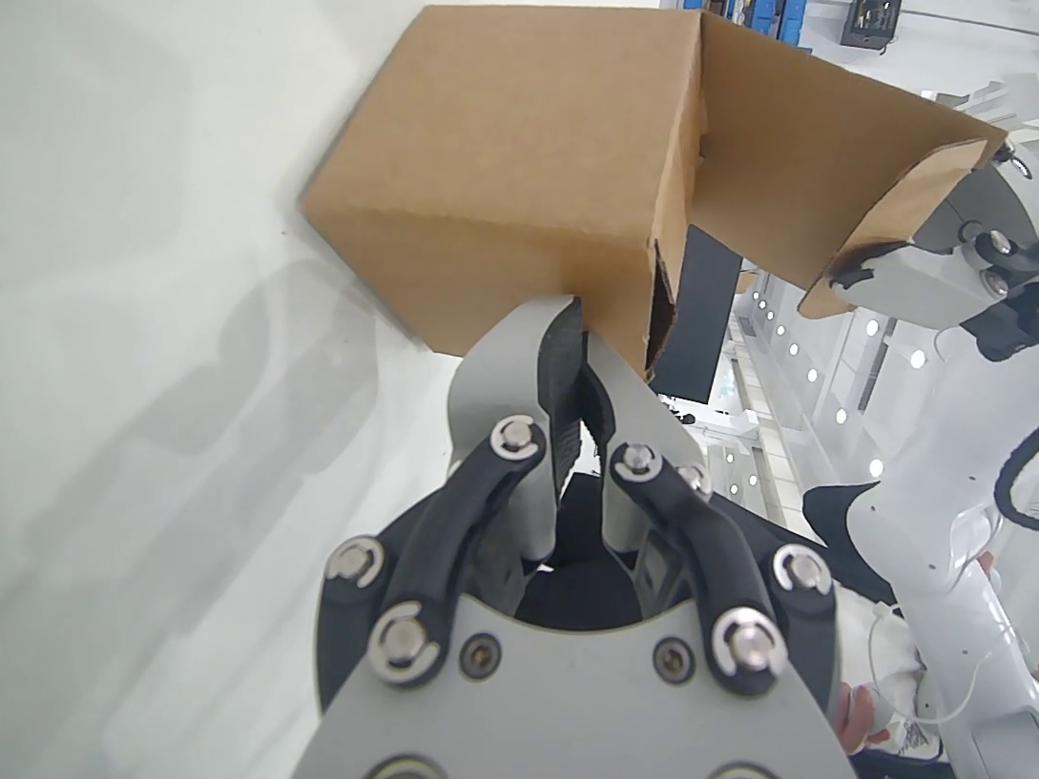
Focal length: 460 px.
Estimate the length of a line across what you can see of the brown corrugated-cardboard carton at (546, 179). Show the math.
Physical size: about 15.9 cm
Edges: (326, 159), (919, 215)
Size in the image = sqrt((919 - 326)^2 + (215 - 159)^2) = 596 px
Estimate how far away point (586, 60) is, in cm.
11.7
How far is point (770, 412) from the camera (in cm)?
628.2
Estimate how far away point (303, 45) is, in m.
0.10
